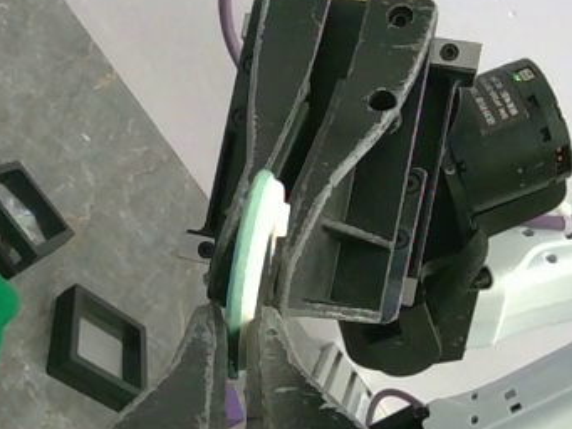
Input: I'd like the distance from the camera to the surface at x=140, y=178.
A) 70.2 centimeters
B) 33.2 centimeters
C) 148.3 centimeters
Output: A) 70.2 centimeters
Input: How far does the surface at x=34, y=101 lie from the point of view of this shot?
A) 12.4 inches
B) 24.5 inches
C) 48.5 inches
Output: B) 24.5 inches
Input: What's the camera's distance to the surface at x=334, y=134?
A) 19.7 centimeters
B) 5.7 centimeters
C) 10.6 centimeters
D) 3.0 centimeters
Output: A) 19.7 centimeters
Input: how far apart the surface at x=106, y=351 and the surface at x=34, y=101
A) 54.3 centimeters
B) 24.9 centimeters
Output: B) 24.9 centimeters
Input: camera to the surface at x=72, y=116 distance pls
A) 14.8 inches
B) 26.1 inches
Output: B) 26.1 inches
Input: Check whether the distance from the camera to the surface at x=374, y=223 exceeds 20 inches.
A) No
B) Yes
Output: A) No
